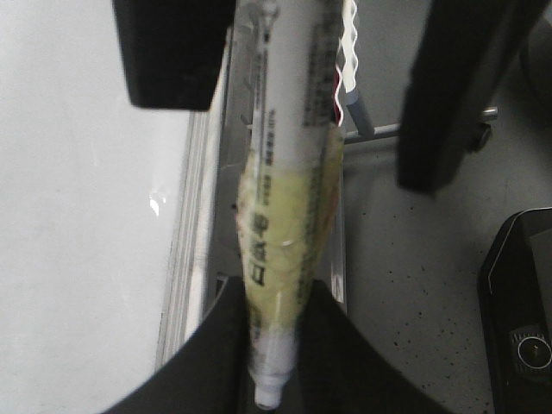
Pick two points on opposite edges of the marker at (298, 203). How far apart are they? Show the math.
Actual size ~ 1.9 cm
Opposite edges: (237, 197), (333, 207)
Size in pixels = sqrt((333 - 237)**2 + (207 - 197)**2) = 97 px
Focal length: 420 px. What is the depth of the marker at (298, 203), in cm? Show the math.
Distance from the camera = focal length * actual size / size in pixels = 420 * 1.9 / 97 = 8.2 cm
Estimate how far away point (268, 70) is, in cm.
6.8
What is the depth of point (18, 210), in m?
0.181
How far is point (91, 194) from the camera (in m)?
0.195
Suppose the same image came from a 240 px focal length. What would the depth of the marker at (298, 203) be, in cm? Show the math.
Distance from the camera = focal length * actual size / size in pixels = 240 * 1.9 / 97 = 4.7 cm
